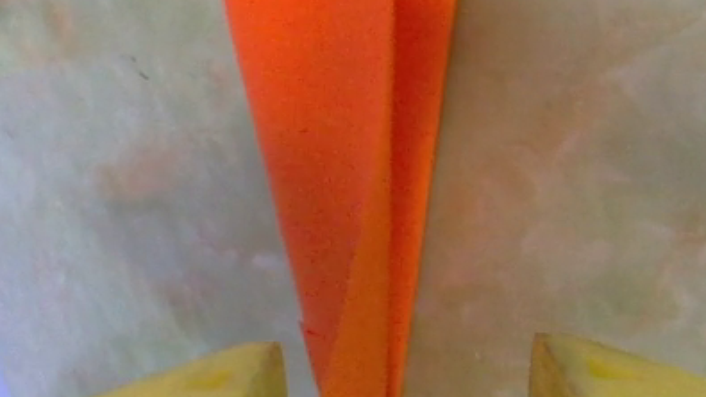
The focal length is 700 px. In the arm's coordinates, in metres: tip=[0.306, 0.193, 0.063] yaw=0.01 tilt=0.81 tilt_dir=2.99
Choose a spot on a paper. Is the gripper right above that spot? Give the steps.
Paper: pixel (344, 49)
Where the gripper would land: (608, 235)
Offset right in the image ≈ -0.064 m
Offset up in the image ≈ 0.027 m
Image right, in the arm's axes = (cos(yaw), sin(yaw)) = (cos(0.01), sin(0.01)) = (1.000, 0.010)
Image up, in the arm's axes = (-sin(yaw), cos(yaw)) = (-0.010, 1.000)
Move = offset right × image right + offset up × image up = -0.064 × (1.000, 0.010) + 0.027 × (-0.010, 1.000) = (-0.064, 0.026) m
Goal = tip + move = (0.306, 0.193) + (-0.064, 0.026) = (0.242, 0.219) m
Length of the move = √((-0.064)² + 0.026²) = 0.069 m
Lined up (within 0.02 m)? 0.069 ≥ 0.02, so no
